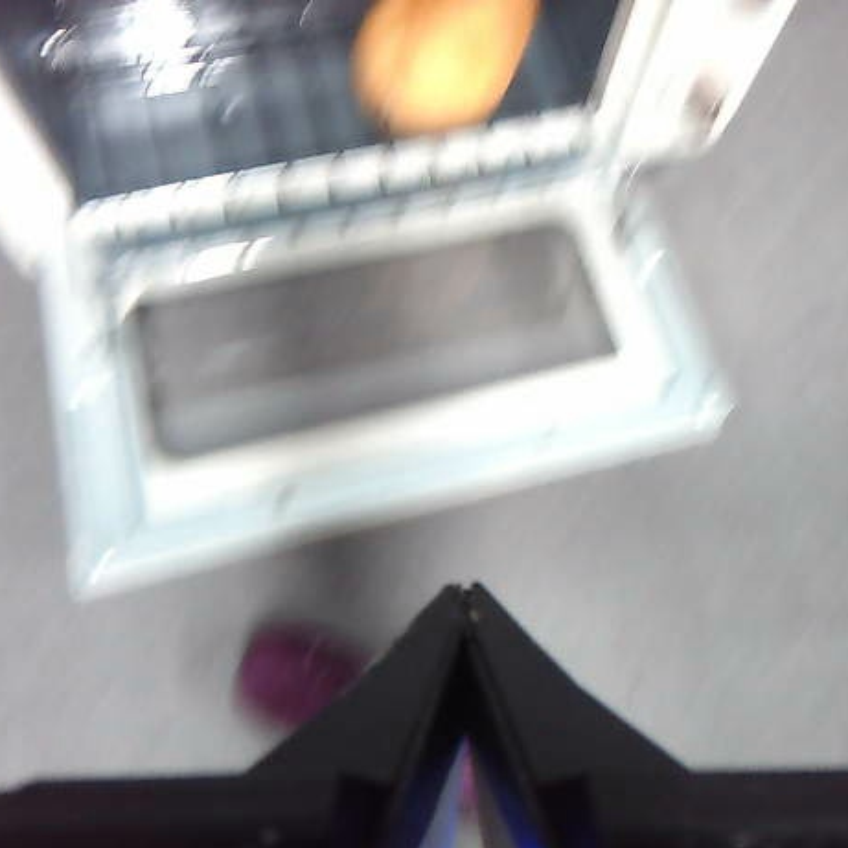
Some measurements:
The smooth oval orange-brown potato at (435, 63): offset from the fingertips, in the hand frame?
(1) 13 mm to the left, 98 mm up, 291 mm forward (2) 13 mm to the left, 98 mm down, 291 mm forward
(1) 13 mm to the left, 98 mm up, 291 mm forward
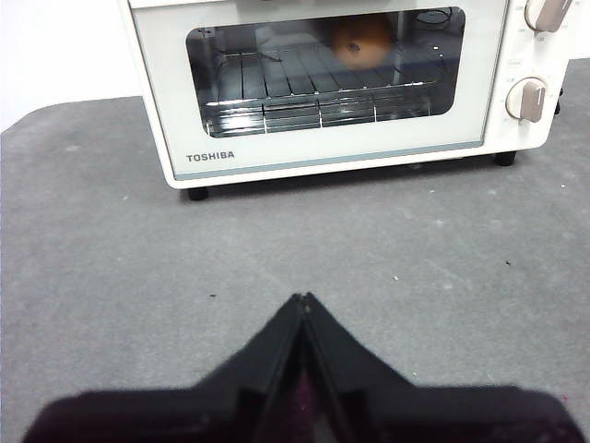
The oven at (455, 101): offset from the fingertips, in the hand frame?
(1) 137 mm to the right, 41 mm up, 287 mm forward (2) 137 mm to the right, 41 mm down, 287 mm forward (3) 137 mm to the left, 41 mm down, 287 mm forward (4) 137 mm to the left, 41 mm up, 287 mm forward
(1) 137 mm to the right, 41 mm up, 287 mm forward
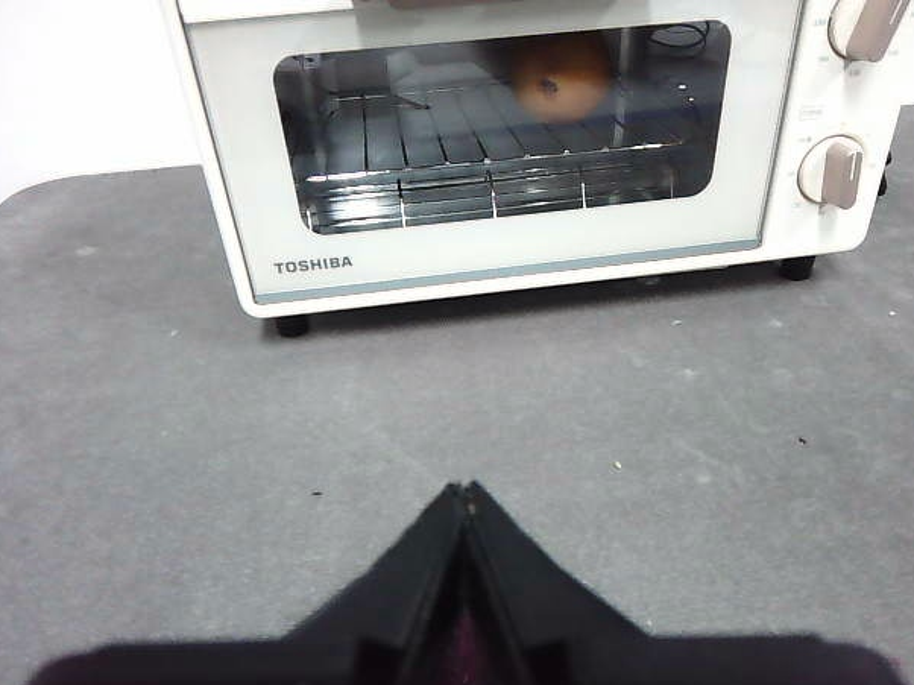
The oven at (732, 129): offset from the fingertips, in the hand frame?
(1) 142 mm to the left, 59 mm up, 283 mm forward (2) 142 mm to the left, 59 mm down, 283 mm forward (3) 142 mm to the right, 59 mm up, 283 mm forward (4) 142 mm to the right, 59 mm down, 283 mm forward
(3) 142 mm to the right, 59 mm up, 283 mm forward
